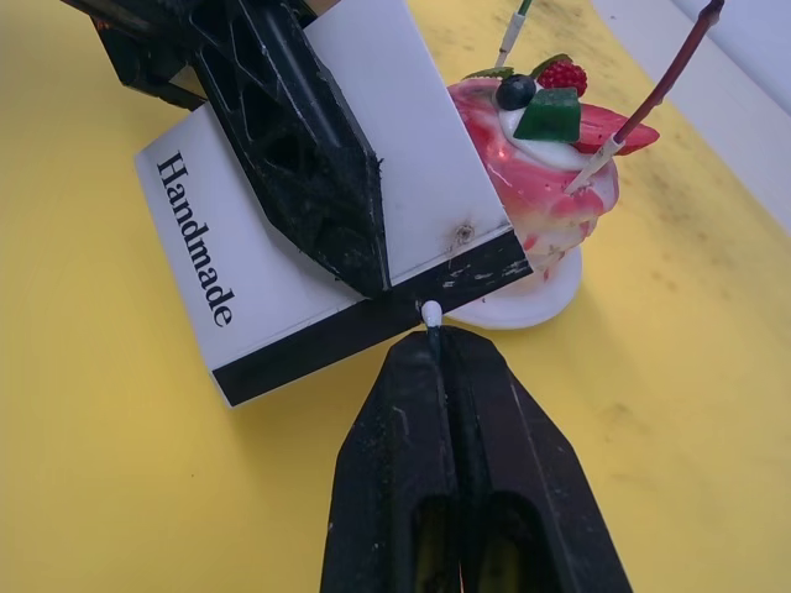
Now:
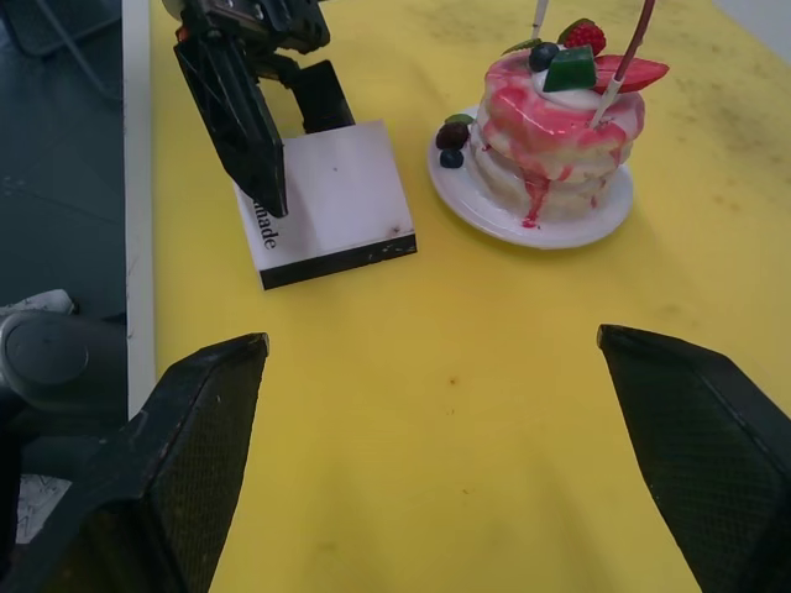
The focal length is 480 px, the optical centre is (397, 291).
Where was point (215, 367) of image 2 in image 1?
on the gripper
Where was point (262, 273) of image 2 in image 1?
moved
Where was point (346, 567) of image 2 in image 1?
out of view
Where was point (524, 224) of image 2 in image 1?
hidden
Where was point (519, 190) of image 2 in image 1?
hidden
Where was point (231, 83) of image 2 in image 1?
moved
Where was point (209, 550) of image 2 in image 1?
on the gripper
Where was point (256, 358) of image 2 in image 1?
on the gripper
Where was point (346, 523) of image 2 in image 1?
out of view
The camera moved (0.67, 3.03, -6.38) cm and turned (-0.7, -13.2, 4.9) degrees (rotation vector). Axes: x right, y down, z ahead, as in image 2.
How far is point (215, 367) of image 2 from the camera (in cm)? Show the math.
In image 1: it moves with the camera, so can't triangulate
Depth by eye ≈ 7.8 cm
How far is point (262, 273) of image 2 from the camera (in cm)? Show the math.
In image 1: it moved, so can't triangulate
Depth by eye ≈ 23.7 cm
